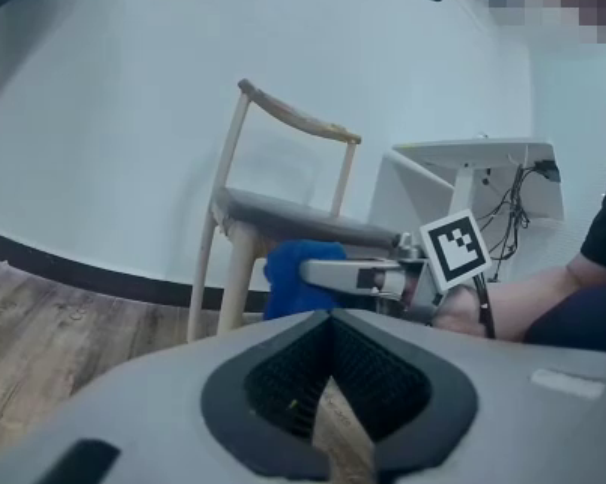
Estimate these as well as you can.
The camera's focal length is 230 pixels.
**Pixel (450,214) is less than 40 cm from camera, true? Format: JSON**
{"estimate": false}

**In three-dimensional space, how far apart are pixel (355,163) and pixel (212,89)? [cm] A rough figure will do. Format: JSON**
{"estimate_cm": 58}

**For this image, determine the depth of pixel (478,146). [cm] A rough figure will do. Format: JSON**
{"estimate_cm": 55}

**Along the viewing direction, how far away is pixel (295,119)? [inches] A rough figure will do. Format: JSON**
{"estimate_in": 23}

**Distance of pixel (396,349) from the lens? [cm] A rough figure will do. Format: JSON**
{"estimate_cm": 8}

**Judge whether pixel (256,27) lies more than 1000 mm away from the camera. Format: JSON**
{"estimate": false}

